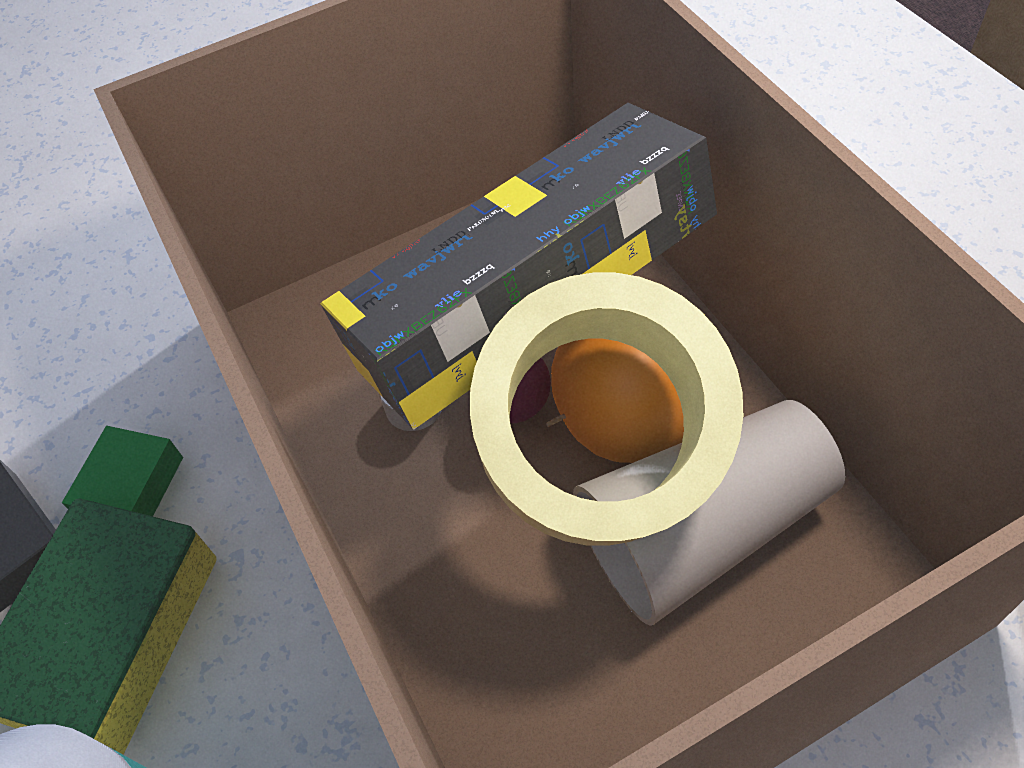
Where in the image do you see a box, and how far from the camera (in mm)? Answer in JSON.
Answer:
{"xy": [519, 250], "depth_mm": 389}

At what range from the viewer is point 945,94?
642mm

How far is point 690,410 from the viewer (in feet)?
1.299

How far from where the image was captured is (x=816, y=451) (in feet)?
1.416

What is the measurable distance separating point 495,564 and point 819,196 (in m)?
0.231

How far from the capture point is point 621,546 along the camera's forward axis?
46.9 centimetres

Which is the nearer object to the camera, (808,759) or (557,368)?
(808,759)

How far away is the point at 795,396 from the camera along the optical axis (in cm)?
50.6

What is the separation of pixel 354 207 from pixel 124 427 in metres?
0.184

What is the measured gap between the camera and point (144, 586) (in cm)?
44.6

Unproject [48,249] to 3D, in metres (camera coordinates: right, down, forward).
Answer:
(-0.306, -0.089, 0.627)

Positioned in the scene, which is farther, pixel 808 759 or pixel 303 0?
pixel 303 0

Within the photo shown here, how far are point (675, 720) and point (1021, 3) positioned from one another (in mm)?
1835

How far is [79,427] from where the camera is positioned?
1.789 ft

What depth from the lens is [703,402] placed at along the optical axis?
0.368 meters

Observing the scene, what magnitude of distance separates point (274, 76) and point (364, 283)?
0.484 feet

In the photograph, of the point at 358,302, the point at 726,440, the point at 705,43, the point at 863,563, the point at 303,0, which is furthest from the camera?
the point at 303,0

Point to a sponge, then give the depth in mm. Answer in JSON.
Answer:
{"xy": [99, 621], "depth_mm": 438}

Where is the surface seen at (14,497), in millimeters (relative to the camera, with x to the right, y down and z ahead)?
(-260, 59, 496)
